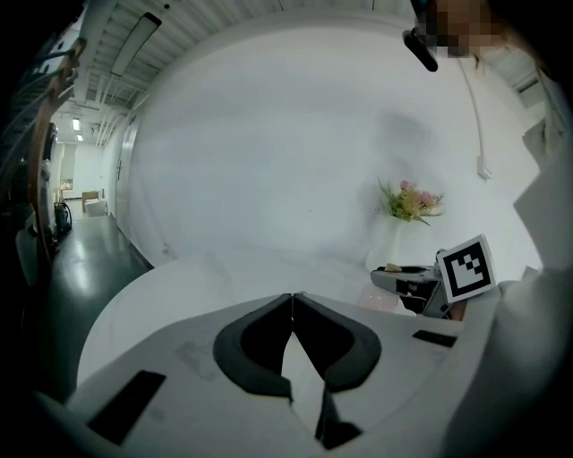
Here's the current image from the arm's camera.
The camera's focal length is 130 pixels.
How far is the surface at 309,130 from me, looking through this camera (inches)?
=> 17.6 in.
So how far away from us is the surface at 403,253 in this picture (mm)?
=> 414 mm.
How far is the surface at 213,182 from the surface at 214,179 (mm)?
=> 18 mm.
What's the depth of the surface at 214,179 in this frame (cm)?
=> 59.8 cm.
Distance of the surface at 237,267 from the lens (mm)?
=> 296 mm.
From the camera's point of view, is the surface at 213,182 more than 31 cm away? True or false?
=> True.
